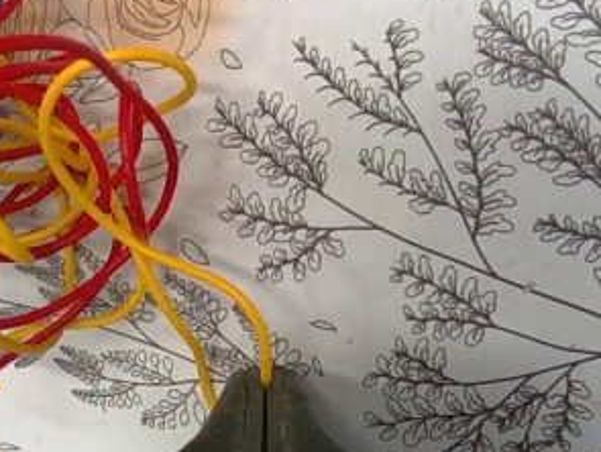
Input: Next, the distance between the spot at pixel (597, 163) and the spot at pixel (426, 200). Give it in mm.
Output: roughly 27 mm
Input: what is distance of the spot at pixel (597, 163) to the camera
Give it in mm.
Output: roughly 124 mm
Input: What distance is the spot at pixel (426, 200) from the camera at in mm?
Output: roughly 135 mm
